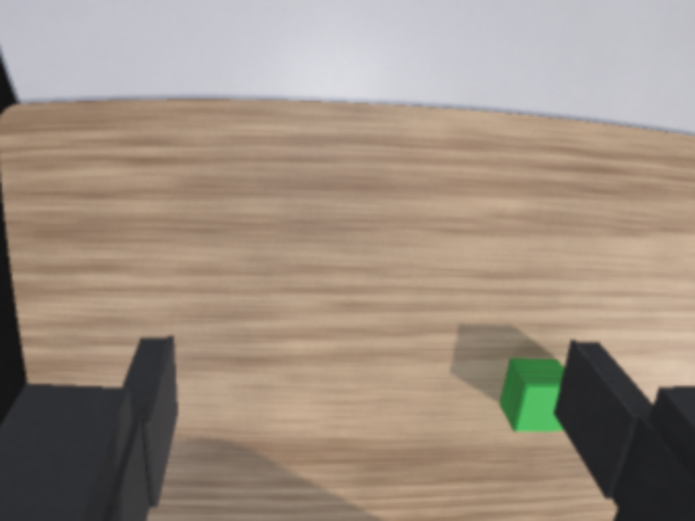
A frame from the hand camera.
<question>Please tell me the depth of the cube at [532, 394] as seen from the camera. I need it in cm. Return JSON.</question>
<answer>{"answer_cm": 25.0}</answer>
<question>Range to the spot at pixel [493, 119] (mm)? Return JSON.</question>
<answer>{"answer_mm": 232}</answer>
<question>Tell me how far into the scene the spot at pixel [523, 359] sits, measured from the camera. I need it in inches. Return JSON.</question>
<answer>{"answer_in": 10.5}</answer>
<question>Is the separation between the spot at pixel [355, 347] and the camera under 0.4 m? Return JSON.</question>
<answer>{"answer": true}</answer>
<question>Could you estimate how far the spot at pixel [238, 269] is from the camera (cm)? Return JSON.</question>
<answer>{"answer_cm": 24.2}</answer>
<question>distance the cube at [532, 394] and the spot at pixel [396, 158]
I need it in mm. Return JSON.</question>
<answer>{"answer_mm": 103}</answer>
